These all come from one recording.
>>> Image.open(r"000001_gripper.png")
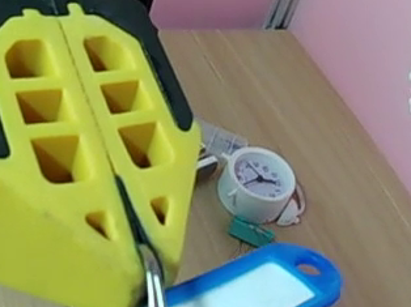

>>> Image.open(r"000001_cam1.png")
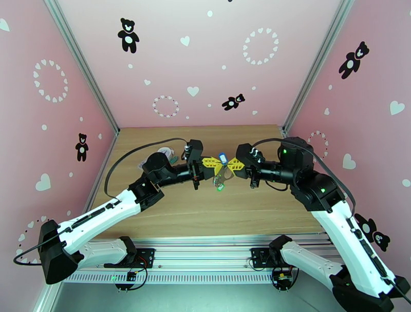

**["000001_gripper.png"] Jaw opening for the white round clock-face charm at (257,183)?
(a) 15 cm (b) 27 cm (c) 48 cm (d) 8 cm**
(d) 8 cm

